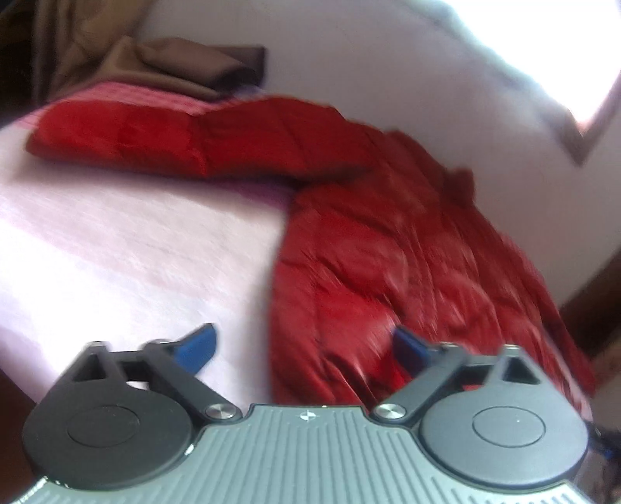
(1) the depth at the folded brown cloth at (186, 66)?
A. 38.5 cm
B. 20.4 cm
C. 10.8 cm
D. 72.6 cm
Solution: A
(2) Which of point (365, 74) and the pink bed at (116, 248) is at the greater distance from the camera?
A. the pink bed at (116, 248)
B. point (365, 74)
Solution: B
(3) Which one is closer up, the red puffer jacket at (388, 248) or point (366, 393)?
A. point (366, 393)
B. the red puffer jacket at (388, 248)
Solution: A
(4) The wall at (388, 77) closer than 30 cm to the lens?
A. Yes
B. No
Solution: B
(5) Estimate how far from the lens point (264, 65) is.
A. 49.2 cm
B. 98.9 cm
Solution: A
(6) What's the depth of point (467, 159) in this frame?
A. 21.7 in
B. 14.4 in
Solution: A
